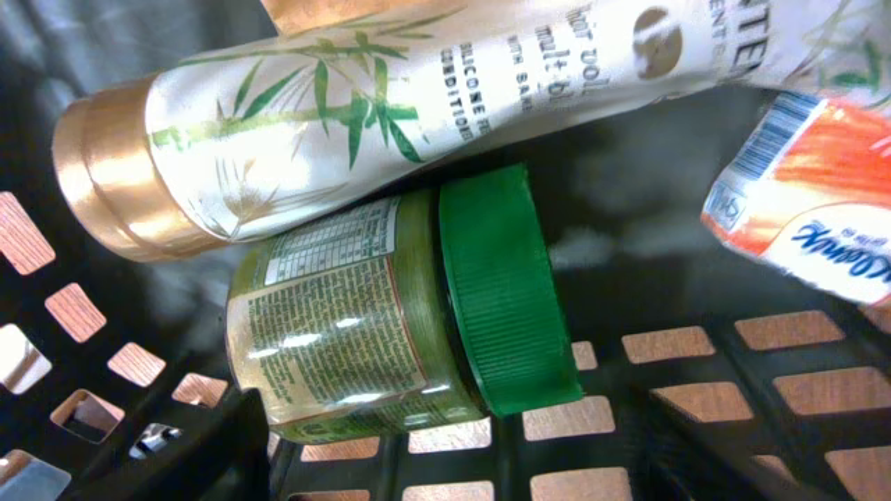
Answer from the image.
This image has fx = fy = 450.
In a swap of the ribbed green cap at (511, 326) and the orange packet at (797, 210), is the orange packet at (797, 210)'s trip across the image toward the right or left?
left

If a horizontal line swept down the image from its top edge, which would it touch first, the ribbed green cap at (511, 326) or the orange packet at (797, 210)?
the orange packet

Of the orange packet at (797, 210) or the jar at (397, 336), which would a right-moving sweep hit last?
the orange packet

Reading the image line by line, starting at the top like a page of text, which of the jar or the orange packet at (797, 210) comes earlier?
the orange packet

